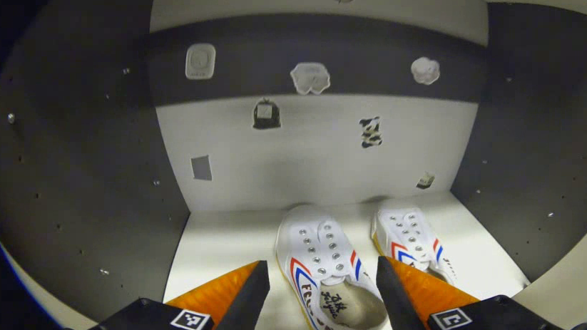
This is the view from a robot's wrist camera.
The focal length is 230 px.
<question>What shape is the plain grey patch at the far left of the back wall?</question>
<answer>It's a roughly rectangular, four-sided patch.</answer>
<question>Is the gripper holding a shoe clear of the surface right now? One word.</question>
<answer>No</answer>
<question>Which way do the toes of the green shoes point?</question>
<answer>The shoes are white; toes point toward the back wall.</answer>
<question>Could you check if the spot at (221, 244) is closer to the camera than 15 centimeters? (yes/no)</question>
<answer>no</answer>
